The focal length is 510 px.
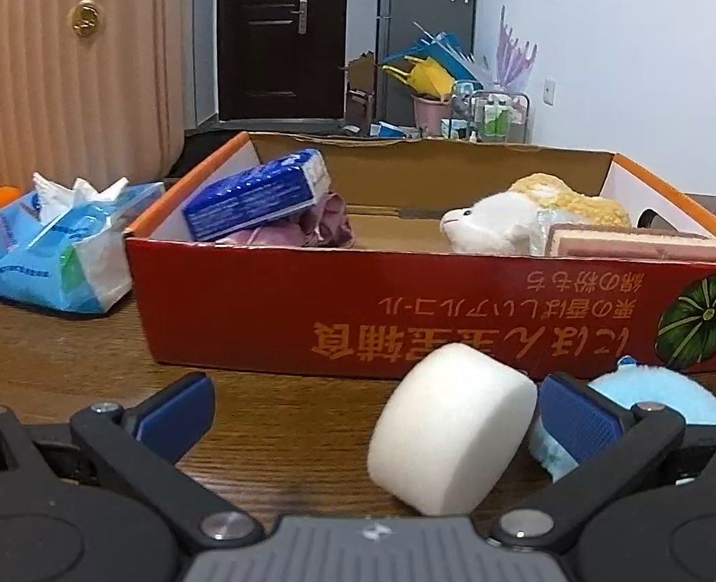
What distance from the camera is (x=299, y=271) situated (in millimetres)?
217

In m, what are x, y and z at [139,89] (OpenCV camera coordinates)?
(-0.183, -0.163, 0.373)

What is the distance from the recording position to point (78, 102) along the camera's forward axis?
0.359m

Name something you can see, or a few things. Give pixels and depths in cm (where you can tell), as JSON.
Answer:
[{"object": "white round sponge", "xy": [451, 438], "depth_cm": 14.7}, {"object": "pink suitcase", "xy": [33, 82], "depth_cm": 34.5}, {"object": "red cardboard box", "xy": [314, 308], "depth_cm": 22.7}, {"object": "light blue plush", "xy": [666, 400]}, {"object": "pink sponge", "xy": [635, 243], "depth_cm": 22.2}, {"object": "blue tissue pack", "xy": [259, 198], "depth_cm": 26.5}]

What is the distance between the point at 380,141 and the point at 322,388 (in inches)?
9.58

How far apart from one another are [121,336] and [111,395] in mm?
53

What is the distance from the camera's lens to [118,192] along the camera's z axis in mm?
307

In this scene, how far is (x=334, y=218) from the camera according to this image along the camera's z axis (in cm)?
35.0

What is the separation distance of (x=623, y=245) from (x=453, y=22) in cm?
289.1

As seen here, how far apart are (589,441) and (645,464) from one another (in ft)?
0.120

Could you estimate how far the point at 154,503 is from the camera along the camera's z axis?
67 mm

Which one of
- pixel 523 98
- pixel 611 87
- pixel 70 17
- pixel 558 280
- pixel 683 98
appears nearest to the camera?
pixel 558 280

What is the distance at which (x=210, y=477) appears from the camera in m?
0.191

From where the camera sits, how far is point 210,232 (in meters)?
0.274

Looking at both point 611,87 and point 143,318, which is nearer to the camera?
point 143,318

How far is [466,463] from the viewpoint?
147 millimetres

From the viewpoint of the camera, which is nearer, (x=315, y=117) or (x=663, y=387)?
(x=663, y=387)

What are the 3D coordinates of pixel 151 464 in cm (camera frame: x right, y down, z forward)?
(-3.5, 3.0, 7.8)
